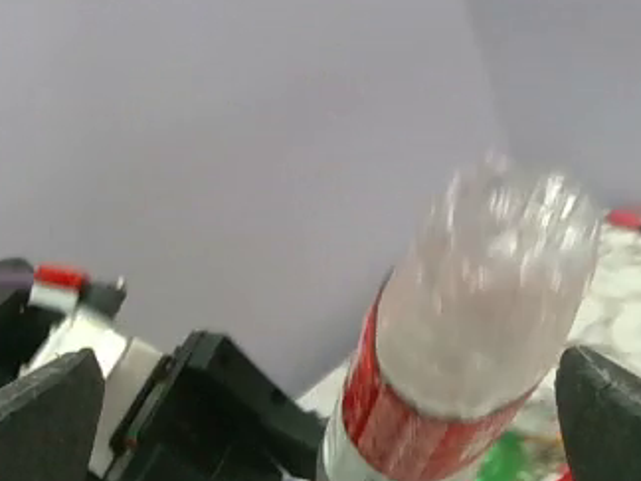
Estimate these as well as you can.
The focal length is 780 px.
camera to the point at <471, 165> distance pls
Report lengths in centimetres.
109.5 cm
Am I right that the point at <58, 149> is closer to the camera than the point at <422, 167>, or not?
yes
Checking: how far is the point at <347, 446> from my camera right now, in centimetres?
25.1 cm
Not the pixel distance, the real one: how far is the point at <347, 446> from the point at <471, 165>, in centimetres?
88.6 cm
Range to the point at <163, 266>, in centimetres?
88.1 cm
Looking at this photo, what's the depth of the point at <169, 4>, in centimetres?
82.1 cm
